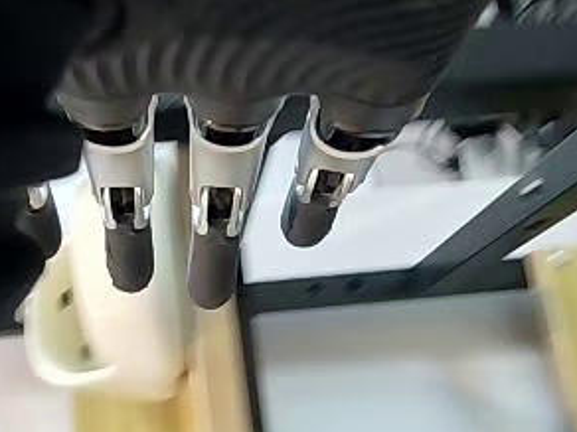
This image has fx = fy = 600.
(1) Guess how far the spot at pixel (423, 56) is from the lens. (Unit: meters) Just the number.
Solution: 0.080
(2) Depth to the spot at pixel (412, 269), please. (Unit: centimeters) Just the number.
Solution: 47.6
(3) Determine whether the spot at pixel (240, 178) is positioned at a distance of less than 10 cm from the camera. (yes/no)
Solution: no
